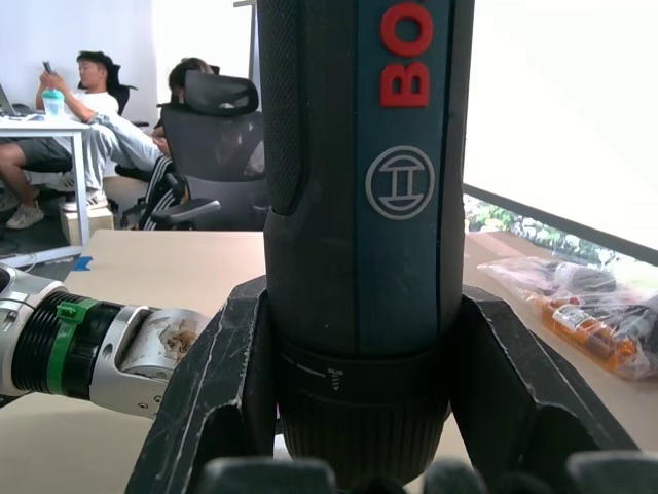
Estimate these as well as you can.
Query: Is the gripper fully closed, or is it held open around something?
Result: It is held partly open, with its jaws around a dark tool.
Query: Determine whether the surface at (248,313) is located at a distance greater than 1 inch from the camera. (Y/N)
Result: Y.
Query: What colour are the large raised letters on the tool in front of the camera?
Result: Red
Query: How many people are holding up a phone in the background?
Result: One
Query: Judge whether the surface at (462,74) lies more than 1 inch away from the camera. (Y/N)
Result: Y.
Query: I need to know: is the surface at (111,346) nearer the camera than the screwdriver at pixel (360,185) is? (Y/N)
Result: N.
